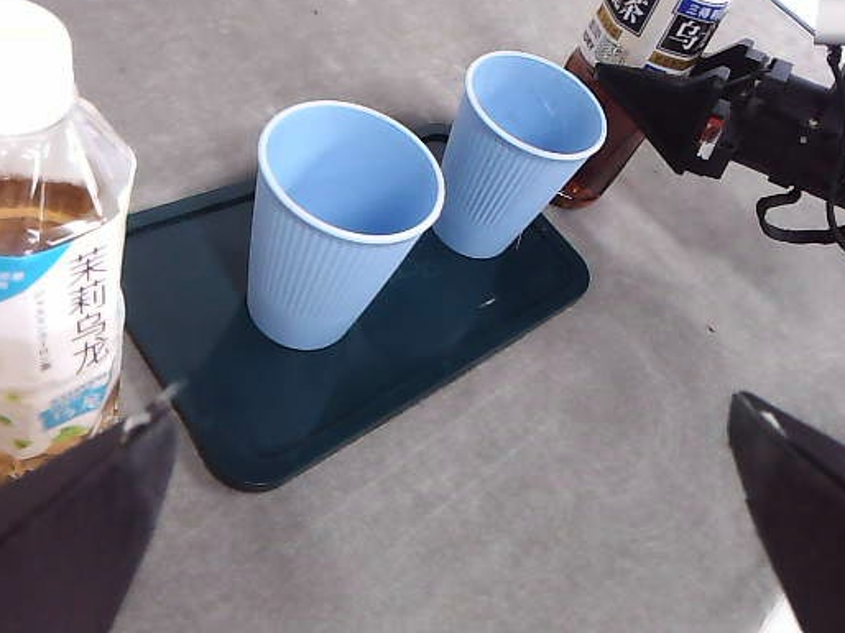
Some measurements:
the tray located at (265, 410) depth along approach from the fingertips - 20 centimeters
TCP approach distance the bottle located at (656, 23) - 33 centimeters
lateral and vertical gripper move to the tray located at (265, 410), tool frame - left: 9 centimeters, down: 13 centimeters
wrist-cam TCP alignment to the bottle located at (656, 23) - right: 11 centimeters, up: 4 centimeters
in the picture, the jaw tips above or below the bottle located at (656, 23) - below
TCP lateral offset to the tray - left: 9 centimeters
